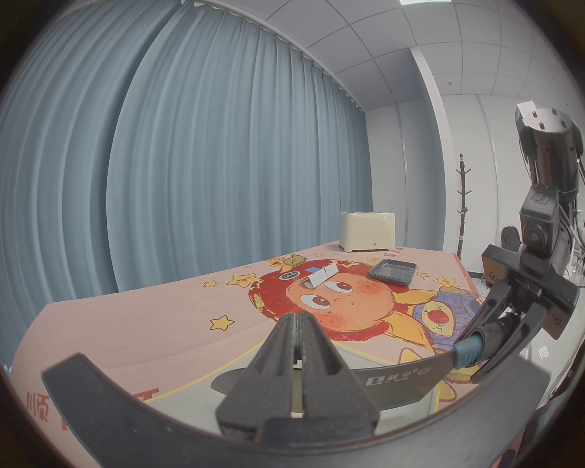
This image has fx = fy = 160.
Question: Which lies at a shorter distance from the camera: pixel (369, 350) or pixel (186, 149)?
Answer: pixel (369, 350)

Question: Calculate the distance from pixel (244, 322) to pixel (365, 281). (Unit: m)
Answer: 0.28

Question: Which is the far one, pixel (365, 281) or pixel (250, 335)?
Answer: pixel (365, 281)

Question: i need the depth for pixel (158, 178)
(Unit: m)
Answer: 0.64

